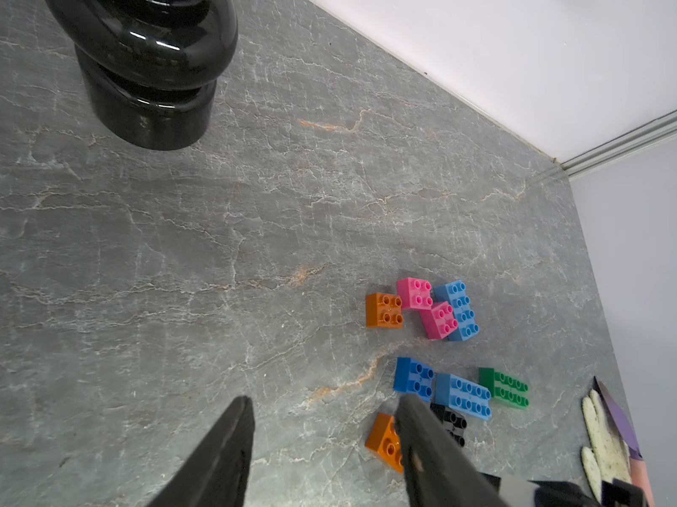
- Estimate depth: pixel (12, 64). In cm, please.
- 19.2 centimetres
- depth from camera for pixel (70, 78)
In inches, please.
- 8.2 inches
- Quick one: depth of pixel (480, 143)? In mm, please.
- 537 millimetres
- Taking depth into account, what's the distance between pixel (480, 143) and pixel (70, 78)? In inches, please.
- 22.7 inches
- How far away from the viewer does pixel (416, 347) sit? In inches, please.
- 13.0 inches
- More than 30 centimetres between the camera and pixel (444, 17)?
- yes
